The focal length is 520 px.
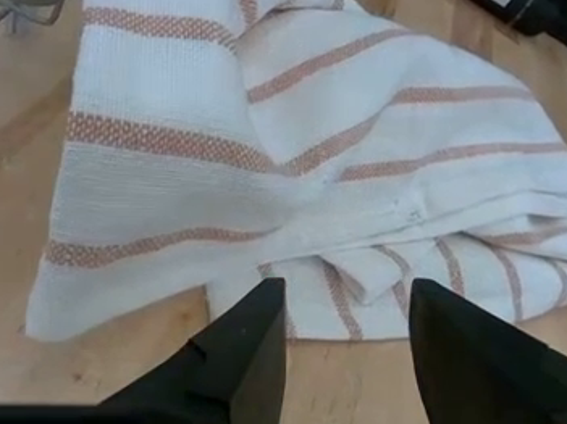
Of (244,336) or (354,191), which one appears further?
(354,191)

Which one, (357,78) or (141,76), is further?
(357,78)

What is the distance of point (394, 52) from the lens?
20.9 centimetres

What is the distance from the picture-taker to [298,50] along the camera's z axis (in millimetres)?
192

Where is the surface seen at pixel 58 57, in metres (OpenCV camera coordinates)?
(-0.103, -0.071, 0.240)

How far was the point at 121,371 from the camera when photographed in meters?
0.170

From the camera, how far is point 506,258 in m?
0.262

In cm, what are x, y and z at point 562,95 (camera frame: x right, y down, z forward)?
(25.6, -10.7, 47.4)

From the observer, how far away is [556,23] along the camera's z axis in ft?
1.799

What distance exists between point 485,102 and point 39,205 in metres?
0.212

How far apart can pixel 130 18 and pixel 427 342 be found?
110 mm

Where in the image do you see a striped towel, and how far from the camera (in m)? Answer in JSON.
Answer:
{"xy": [285, 139], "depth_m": 0.178}

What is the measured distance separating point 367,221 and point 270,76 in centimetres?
8.0

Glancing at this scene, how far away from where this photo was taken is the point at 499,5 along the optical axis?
50.8cm

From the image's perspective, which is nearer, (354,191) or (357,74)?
(357,74)

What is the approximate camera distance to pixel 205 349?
7.2 cm

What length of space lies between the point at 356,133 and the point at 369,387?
100 mm

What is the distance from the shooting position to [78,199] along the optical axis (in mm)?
129
